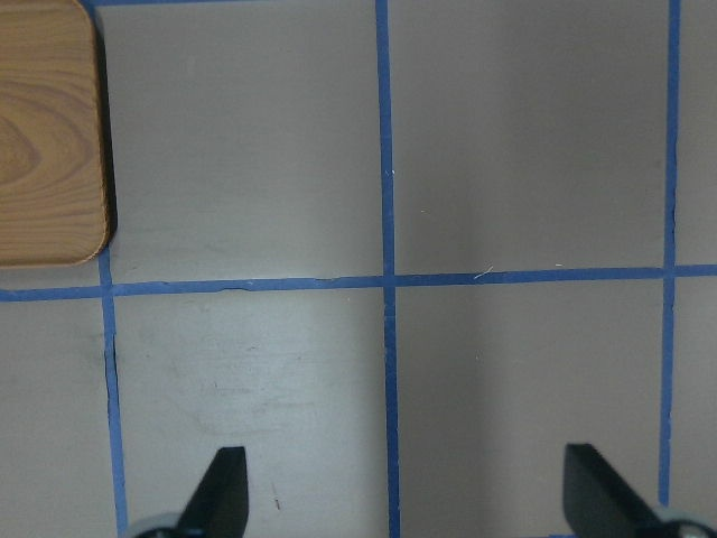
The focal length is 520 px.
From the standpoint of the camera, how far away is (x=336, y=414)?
452 millimetres

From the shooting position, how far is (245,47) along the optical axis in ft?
1.401

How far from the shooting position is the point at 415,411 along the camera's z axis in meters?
0.452

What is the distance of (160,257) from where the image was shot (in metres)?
0.440

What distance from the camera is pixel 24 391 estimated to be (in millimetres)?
448

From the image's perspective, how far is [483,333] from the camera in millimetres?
447

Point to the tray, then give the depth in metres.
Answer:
(45,135), 0.428 metres

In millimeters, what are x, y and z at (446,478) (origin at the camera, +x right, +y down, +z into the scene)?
(73, 185, 457)

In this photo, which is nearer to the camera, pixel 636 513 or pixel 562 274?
pixel 636 513

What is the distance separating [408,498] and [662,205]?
33.5 centimetres

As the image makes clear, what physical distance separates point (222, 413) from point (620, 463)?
35.3 cm

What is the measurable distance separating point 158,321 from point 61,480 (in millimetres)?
169

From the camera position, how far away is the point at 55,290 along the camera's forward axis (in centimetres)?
44.1

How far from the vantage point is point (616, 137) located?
0.435 m

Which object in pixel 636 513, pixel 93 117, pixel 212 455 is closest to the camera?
pixel 636 513

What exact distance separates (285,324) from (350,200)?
0.394 ft

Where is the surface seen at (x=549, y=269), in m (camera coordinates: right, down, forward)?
(0.159, 0.001, 0.443)

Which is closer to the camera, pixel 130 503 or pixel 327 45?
pixel 327 45
